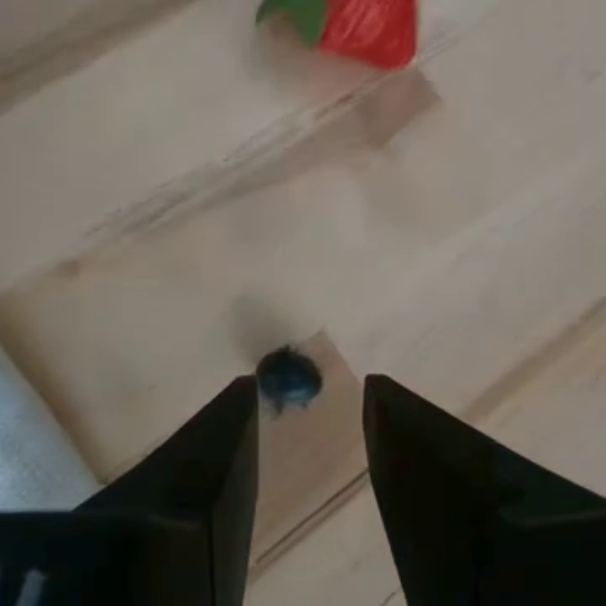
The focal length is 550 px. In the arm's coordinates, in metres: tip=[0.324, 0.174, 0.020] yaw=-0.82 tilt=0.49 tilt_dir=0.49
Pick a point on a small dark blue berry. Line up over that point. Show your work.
Small dark blue berry: pixel (290, 379)
Spot straight below the gripper: (301, 392)
Gap right in the picture ~ -0.003 m
Gap up in the picture ~ 0.003 m
Picture right, in the arm's axes = (cos(yaw), sin(yaw)) = (cos(-0.82), sin(-0.82)) = (0.682, -0.731)
Picture up, in the arm's axes = (-sin(yaw), cos(yaw)) = (0.731, 0.682)
Move = gap right * picture right + gap up * picture up = -0.003 * (0.682, -0.731) + 0.003 * (0.731, 0.682) = (0.000, 0.004) m
Goal = tip + move = (0.324, 0.174) + (0.000, 0.004) = (0.324, 0.178) m
Distance to move = sqrt(0.000**2 + 0.004**2) = 0.004 m
Already lined up (within 0.02 m)? 0.004 < 0.02, so yes
